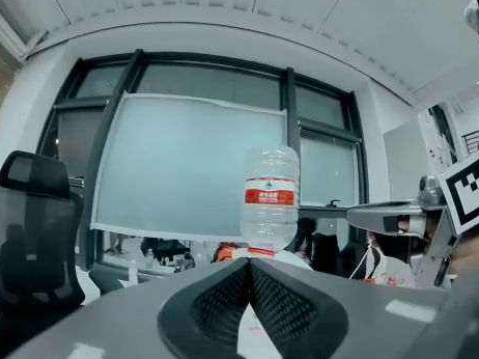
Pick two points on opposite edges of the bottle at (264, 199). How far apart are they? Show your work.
Physical size ≈ 19.7 cm
Edges: (244, 199), (296, 201)
Size in the image = sqrt((296 - 244)^2 + (201 - 199)^2) = 52 px
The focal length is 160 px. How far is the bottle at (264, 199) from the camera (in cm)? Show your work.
Depth = focal length * physical size / size in the image = 160 * 19.7 / 52 = 60.6 cm
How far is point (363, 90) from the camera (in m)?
1.458
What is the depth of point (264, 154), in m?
0.594
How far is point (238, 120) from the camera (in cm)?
132.1
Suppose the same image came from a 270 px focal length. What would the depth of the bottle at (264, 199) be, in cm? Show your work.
Depth = focal length * physical size / size in the image = 270 * 19.7 / 52 = 102.3 cm
